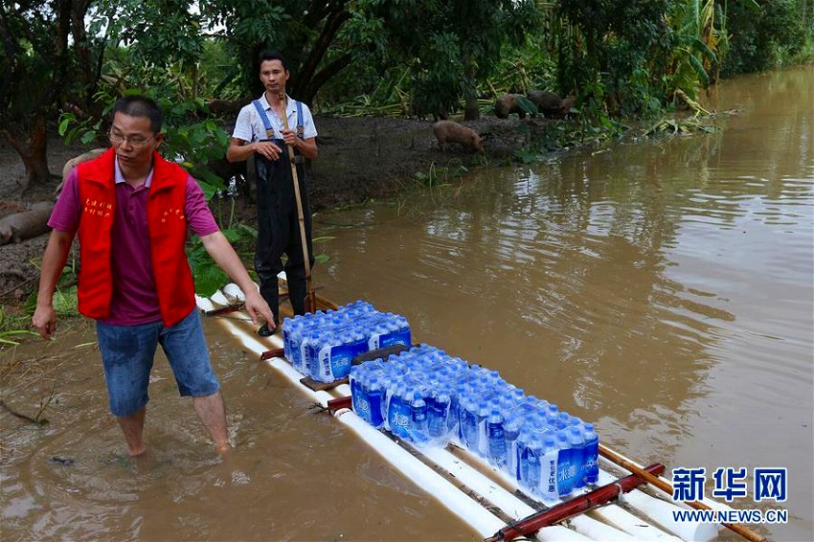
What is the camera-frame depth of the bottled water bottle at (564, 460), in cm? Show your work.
Edge pixels: (565, 430), (565, 496)
Physical size across the line of sight ≈ 30.5 cm
Apparent size = 496 - 430 = 66 px
Focal length ≈ 730 px
Distance from the camera = focal length · physical size / apparent size = 730 · 30.5 / 66 = 337.3 cm
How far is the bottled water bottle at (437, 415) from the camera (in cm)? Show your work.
Edge pixels: (439, 389), (438, 441)
Physical size across the line of sight ≈ 27.9 cm
Apparent size = √((439 - 438)² + (441 - 389)²) = 52 px
Distance from the camera = focal length · physical size / apparent size = 730 · 27.9 / 52 = 391.7 cm
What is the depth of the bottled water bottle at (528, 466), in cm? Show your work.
Edge pixels: (533, 434), (532, 492)
Physical size across the line of sight ≈ 27.1 cm
Apparent size = √((533 - 532)² + (492 - 434)²) = 58 px
Distance from the camera = focal length · physical size / apparent size = 730 · 27.1 / 58 = 341.1 cm
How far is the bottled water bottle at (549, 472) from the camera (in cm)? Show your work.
Edge pixels: (548, 435), (549, 502)
Physical size across the line of sight ≈ 30.7 cm
Apparent size = √((549 - 548)² + (502 - 435)²) = 67 px
Distance from the camera = focal length · physical size / apparent size = 730 · 30.7 / 67 = 334.5 cm
